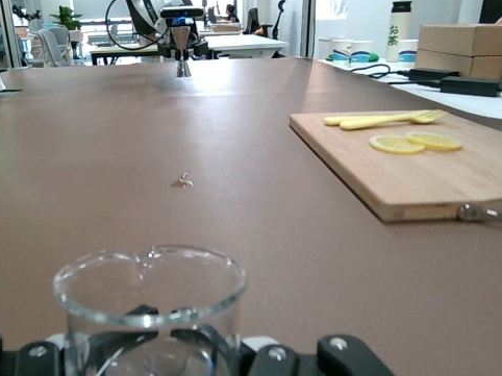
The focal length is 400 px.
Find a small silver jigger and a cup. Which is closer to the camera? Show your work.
Small silver jigger: at (183, 69), depth ≈ 118.6 cm
Cup: at (153, 344), depth ≈ 10.4 cm
Comparison: 10.4 < 118.6
Answer: cup
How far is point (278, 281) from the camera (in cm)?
26.2
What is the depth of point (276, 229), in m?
0.33
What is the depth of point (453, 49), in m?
1.02
